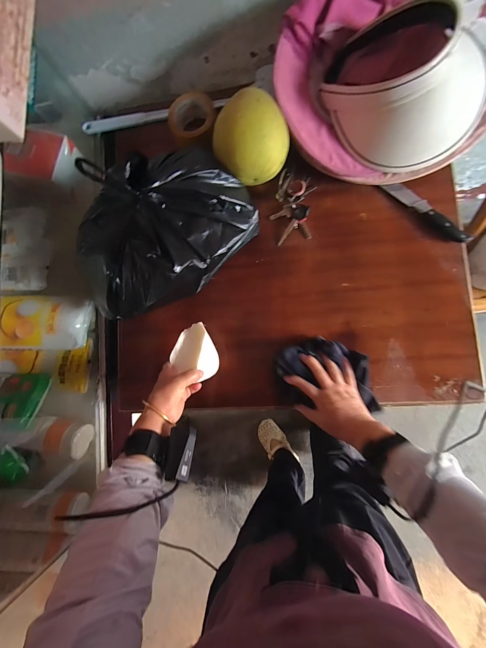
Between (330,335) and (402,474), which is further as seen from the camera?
(330,335)

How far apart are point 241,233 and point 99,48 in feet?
1.699

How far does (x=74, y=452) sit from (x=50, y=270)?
41.0 cm

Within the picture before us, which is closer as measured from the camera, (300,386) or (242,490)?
(300,386)

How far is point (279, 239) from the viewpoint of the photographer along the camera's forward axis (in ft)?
1.757

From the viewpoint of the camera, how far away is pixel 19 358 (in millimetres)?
560

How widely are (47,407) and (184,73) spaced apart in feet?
2.620

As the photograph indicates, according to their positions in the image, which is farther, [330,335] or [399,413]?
[399,413]

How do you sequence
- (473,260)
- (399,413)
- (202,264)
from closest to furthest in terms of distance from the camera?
(202,264) → (473,260) → (399,413)

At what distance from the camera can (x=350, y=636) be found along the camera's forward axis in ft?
0.588

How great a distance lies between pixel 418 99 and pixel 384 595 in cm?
69.7

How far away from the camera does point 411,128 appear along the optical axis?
449 millimetres

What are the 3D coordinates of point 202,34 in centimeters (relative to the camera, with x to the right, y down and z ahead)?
(-8.4, -59.5, 54.2)

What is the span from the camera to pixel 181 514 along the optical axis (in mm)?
1149

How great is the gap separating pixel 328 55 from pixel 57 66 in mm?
560

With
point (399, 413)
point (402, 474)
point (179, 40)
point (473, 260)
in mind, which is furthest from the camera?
point (399, 413)

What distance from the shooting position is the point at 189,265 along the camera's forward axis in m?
0.419

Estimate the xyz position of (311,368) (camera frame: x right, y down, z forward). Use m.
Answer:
(0.122, 0.081, 0.472)

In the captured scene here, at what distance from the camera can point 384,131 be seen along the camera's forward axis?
18.16 inches

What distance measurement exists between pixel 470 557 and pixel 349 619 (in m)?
0.171

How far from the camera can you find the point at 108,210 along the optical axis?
0.459 metres

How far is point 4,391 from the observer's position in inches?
20.57

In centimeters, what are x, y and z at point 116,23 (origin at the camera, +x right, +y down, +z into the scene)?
(-25.0, -59.3, 52.0)
